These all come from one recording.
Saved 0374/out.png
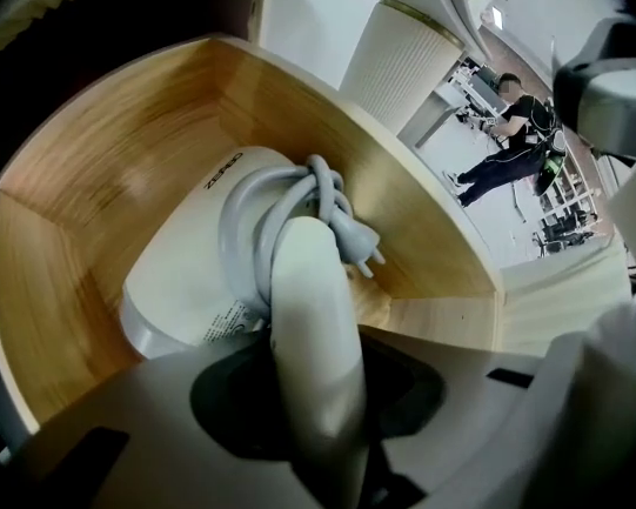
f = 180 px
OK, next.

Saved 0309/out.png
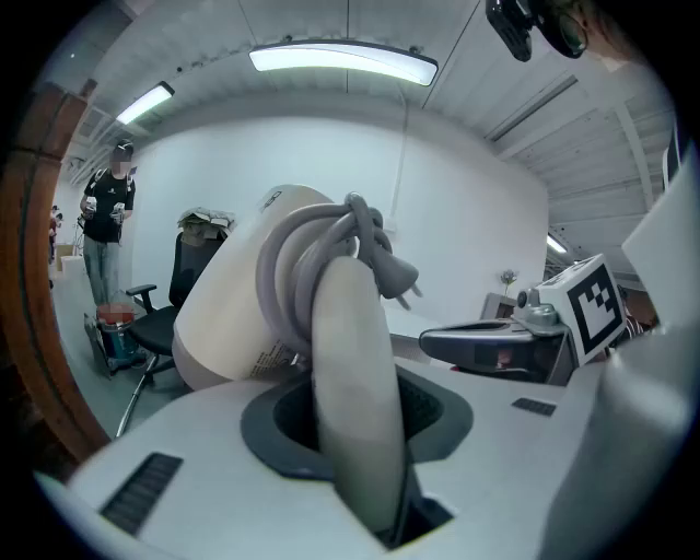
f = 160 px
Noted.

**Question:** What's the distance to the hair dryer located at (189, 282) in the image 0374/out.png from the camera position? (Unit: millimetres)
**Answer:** 73 millimeters.

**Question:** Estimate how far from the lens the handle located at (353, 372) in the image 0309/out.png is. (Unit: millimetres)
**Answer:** 61 millimeters.

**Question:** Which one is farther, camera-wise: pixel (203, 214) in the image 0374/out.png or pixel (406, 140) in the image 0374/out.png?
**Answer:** Pixel (406, 140) in the image 0374/out.png.

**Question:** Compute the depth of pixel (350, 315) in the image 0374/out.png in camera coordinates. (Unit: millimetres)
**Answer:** 77 millimeters.

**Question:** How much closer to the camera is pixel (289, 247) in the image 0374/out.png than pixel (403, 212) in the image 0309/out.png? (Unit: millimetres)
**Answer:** 1044 millimeters.

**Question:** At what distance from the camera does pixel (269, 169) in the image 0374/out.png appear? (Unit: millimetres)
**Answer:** 83 millimeters.

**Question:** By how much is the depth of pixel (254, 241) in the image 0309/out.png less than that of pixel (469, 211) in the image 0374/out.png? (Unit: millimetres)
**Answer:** 1398 millimeters.

